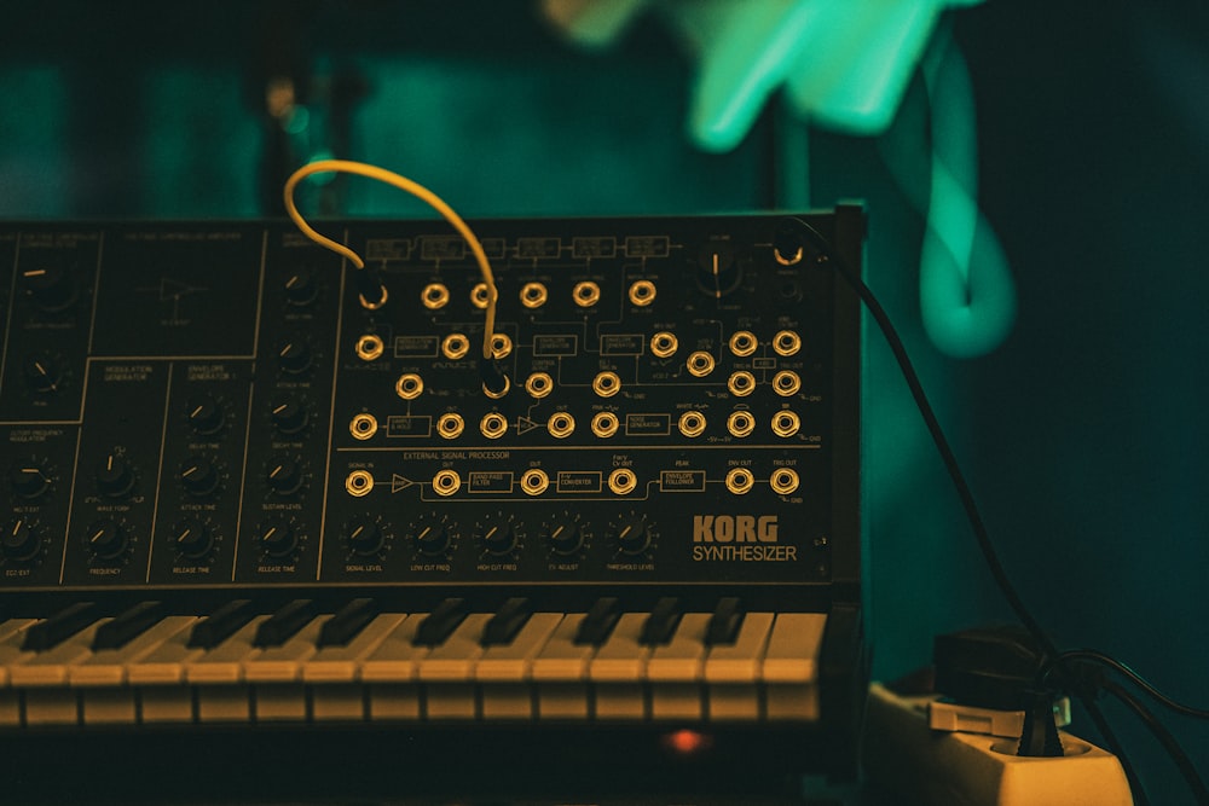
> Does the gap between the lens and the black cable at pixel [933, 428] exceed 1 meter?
No
